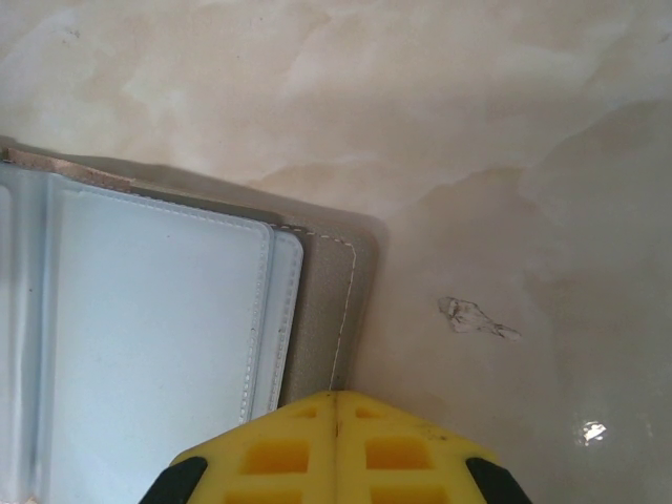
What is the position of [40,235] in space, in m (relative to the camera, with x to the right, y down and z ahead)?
(-0.075, -0.005, 0.103)

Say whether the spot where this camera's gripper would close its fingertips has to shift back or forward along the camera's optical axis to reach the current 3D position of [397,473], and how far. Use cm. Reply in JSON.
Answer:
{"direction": "back", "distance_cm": 3.3}

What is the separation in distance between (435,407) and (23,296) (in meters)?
0.107

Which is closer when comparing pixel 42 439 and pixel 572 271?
pixel 572 271

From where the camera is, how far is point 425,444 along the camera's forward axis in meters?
0.068

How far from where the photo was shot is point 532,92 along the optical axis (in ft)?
0.246

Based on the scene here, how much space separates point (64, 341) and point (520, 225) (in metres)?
0.113

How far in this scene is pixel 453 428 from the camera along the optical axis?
0.088 meters

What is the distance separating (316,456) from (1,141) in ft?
0.386

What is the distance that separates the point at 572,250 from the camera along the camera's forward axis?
7.7 centimetres

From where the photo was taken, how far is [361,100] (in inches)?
3.29

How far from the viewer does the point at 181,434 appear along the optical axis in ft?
0.328

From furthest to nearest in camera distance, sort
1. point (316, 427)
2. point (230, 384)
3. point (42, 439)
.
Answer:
point (42, 439) > point (230, 384) > point (316, 427)

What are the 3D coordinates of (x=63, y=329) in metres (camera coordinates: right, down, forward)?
(-0.070, 0.019, 0.106)

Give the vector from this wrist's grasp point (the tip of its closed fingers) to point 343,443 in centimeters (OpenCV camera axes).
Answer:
(0.1, -0.4, -2.5)

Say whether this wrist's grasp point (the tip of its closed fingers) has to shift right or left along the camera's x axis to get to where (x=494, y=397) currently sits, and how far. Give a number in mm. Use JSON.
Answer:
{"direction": "right", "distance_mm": 32}

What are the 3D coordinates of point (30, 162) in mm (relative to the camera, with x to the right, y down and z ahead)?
(-81, -25, 108)

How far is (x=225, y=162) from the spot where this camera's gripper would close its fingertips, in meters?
0.062

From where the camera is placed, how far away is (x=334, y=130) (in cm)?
8.6

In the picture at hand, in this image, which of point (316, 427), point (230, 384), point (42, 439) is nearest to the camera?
point (316, 427)

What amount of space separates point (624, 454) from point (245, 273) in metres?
0.084

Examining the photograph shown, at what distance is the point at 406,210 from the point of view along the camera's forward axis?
84 millimetres

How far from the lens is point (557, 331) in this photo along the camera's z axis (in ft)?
0.262

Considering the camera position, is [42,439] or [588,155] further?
[42,439]

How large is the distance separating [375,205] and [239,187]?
0.103ft

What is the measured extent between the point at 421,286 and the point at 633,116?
0.048m
